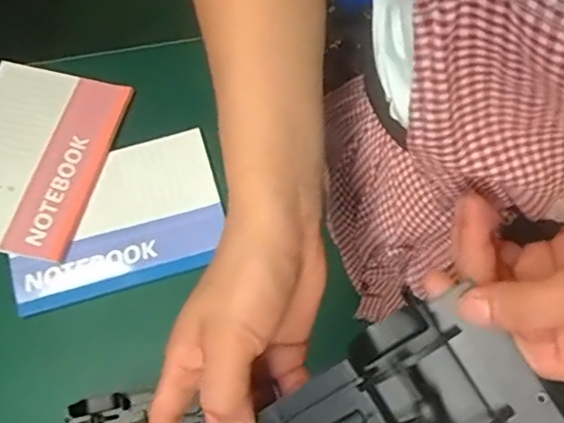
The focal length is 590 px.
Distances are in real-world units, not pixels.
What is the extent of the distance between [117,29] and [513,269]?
159.4 centimetres

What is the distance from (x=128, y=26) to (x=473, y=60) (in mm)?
1621

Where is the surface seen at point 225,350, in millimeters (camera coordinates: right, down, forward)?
(-25, 62, 268)

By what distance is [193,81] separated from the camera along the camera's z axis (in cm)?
62.7

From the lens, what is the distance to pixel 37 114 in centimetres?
60.6

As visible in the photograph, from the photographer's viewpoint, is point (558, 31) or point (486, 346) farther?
point (486, 346)

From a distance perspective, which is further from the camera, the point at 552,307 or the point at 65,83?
the point at 65,83

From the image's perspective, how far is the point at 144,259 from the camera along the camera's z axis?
0.554m

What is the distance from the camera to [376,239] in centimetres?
41.3

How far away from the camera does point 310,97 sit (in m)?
0.329

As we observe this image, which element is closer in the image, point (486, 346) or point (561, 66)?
point (561, 66)

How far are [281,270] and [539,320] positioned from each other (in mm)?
117

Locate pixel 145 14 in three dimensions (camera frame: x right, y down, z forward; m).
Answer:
(-0.379, -0.548, 1.672)

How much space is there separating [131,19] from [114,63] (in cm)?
112.4

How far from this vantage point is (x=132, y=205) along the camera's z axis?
1.874 ft

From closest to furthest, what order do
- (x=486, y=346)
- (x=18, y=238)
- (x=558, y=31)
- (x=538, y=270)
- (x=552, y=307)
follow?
(x=558, y=31), (x=552, y=307), (x=486, y=346), (x=538, y=270), (x=18, y=238)

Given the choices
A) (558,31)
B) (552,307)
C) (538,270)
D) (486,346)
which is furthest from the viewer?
(538,270)

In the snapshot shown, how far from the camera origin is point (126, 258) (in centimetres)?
55.4

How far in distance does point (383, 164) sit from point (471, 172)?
15.5cm

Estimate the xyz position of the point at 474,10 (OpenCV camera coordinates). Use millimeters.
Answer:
(61, -63, 184)

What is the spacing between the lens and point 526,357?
25.0 centimetres

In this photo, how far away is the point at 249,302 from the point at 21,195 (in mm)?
382

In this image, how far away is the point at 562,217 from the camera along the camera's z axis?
0.289 metres
